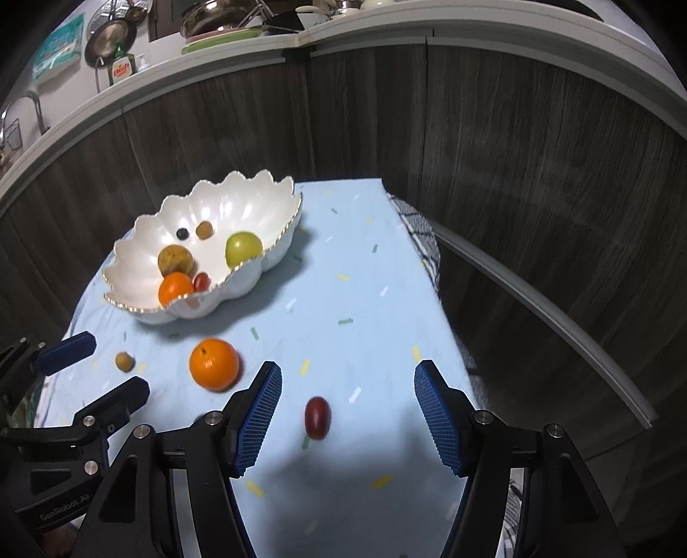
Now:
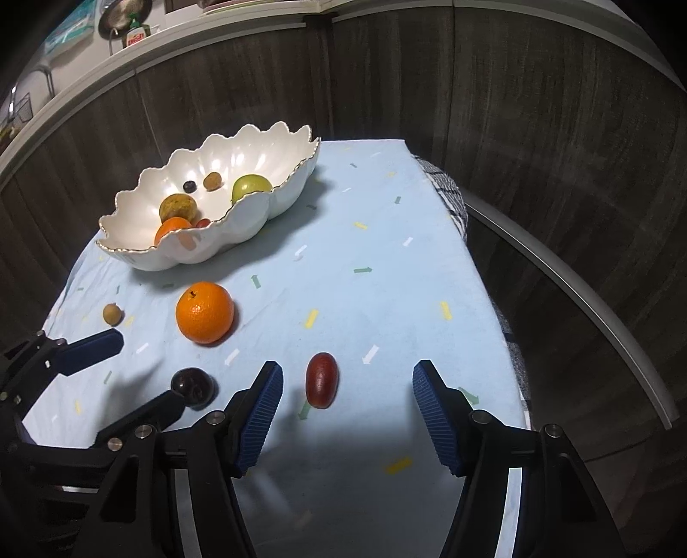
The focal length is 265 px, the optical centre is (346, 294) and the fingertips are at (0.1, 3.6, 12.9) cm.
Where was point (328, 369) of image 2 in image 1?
[322, 409]
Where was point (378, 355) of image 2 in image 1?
[361, 395]
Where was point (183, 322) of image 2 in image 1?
[197, 373]
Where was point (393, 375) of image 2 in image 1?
[374, 410]
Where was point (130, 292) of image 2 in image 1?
[137, 339]
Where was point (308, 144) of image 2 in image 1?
[291, 198]
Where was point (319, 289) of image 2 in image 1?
[310, 340]
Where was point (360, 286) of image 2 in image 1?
[344, 336]
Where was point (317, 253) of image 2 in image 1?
[306, 306]
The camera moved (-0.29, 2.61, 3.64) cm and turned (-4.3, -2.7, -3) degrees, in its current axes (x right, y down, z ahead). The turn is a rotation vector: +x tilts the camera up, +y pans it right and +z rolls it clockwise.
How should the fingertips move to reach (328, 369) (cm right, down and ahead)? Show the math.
Same point in image 1: (322, 409)
Lens distortion: too large to triangulate
Depth ≈ 14.5 cm
Right of the camera ≈ -1.0 cm
Down from the camera ≈ 4.3 cm
From the fingertips = (right, down, depth) - fingertips = (-1.0, 4.3, 14.5) - (0.1, 3.6, 12.9) = (-1.1, 0.7, 1.6) cm
Between the fingers? maybe
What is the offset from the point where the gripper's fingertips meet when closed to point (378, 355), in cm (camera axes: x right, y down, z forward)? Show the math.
Same point in image 1: (361, 395)
Lens distortion: too large to triangulate
Depth ≈ 16.2 cm
Right of the camera ≈ 2.0 cm
Down from the camera ≈ 3.9 cm
From the fingertips = (right, down, depth) - fingertips = (2.0, 3.9, 16.2) - (0.1, 3.6, 12.9) = (1.9, 0.3, 3.3) cm
Between the fingers? no
